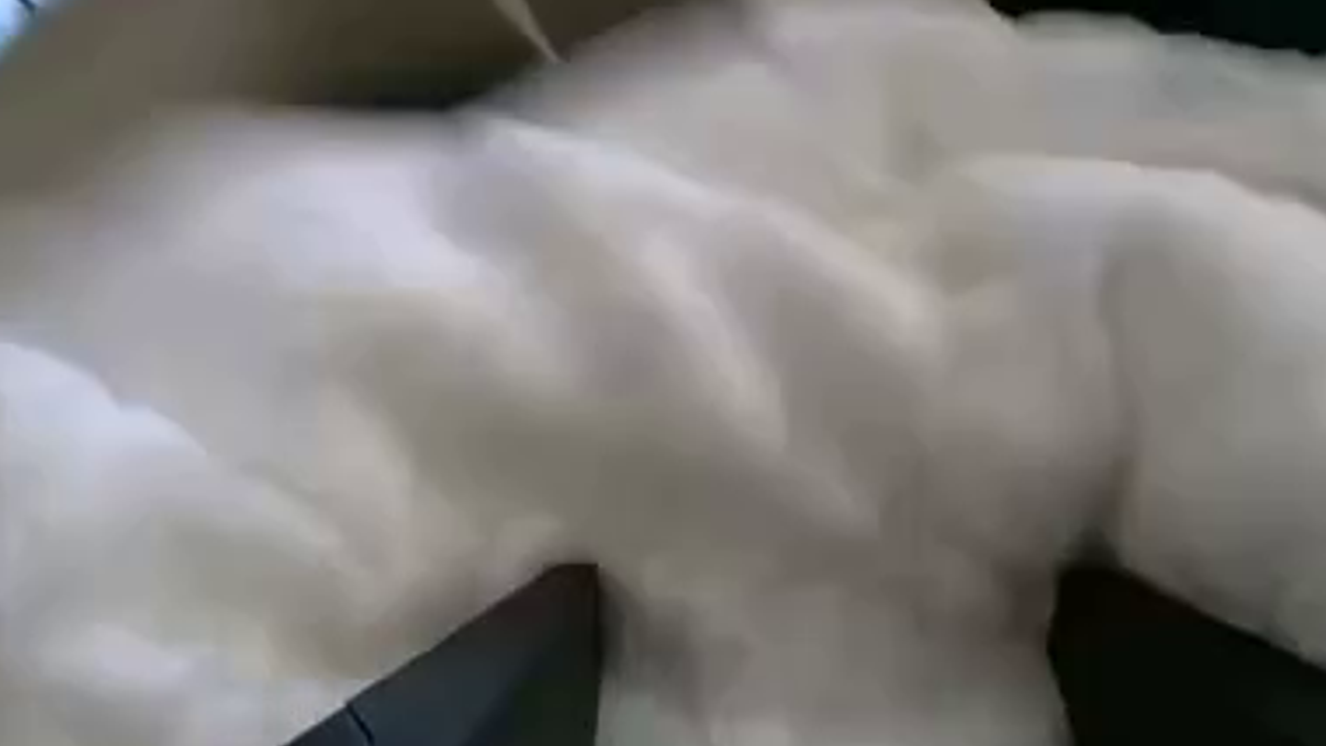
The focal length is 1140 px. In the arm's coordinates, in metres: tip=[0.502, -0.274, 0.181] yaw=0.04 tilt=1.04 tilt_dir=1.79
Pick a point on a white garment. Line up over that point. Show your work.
White garment: pixel (886, 295)
Spot straight below the gripper: (826, 610)
Error right in the image ≈ 0.013 m
Error up in the image ≈ 0.014 m
Image right, in the arm's axes = (cos(yaw), sin(yaw)) = (cos(0.04), sin(0.04)) = (0.999, 0.040)
Image up, in the arm's axes = (-sin(yaw), cos(yaw)) = (-0.040, 0.999)
Move = error right × image right + error up × image up = 0.013 × (0.999, 0.040) + 0.014 × (-0.040, 0.999) = (0.012, 0.015) m
Goal = tip + move = (0.502, -0.274) + (0.012, 0.015) = (0.514, -0.259) m
Distance to move = √(0.012² + 0.015²) = 0.019 m
Lined up before moving (within 0.02 m)? 0.019 < 0.02, so yes
